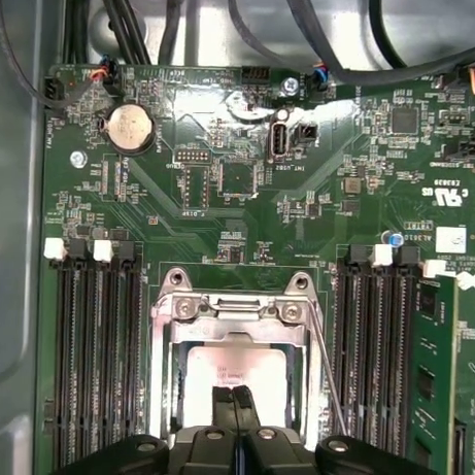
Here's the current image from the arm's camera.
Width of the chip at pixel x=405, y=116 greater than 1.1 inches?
no
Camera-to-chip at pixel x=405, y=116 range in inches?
7.1 inches
